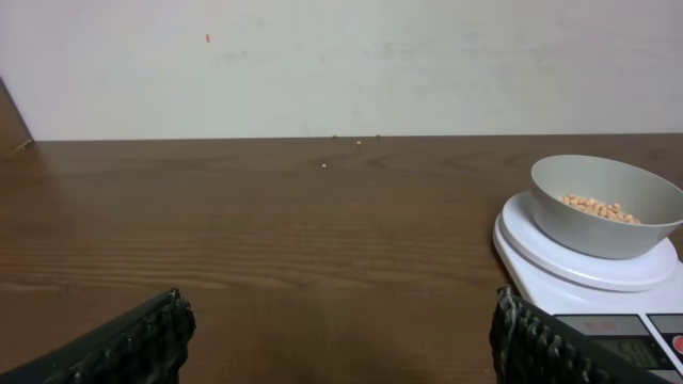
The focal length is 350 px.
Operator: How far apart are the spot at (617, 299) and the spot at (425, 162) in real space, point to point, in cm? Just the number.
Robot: 29.7
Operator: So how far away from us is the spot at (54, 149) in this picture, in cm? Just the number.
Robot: 56.4
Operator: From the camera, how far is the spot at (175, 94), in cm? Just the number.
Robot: 56.5
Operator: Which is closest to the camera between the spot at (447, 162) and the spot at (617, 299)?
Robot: spot at (617, 299)
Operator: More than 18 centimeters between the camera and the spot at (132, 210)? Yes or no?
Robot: Yes.
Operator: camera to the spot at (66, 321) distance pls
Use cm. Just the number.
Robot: 28.0
